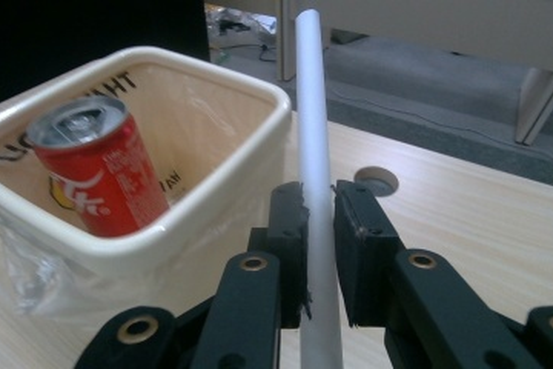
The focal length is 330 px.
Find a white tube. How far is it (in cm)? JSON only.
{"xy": [320, 329], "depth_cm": 8.7}
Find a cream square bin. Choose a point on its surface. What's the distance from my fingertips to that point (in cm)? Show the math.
Where the fingertips would meet: pixel (312, 210), depth ≈ 11.2 cm
Cream square bin: pixel (211, 114), depth ≈ 27.7 cm
Forward = object depth − fingertip depth = 27.7 − 11.2 = 16.5 cm
Right of the fingertips ≈ -7.1 cm
Down from the fingertips ≈ -6.7 cm
Straight-line distance = √(forward² + right² + down²) = √(16.5² + (-7.1)² + (-6.7)²) = 19.2 cm
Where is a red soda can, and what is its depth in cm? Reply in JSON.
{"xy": [85, 136], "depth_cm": 18.4}
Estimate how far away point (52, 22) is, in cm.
88.2
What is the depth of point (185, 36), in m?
1.415
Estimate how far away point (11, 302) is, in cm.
27.7
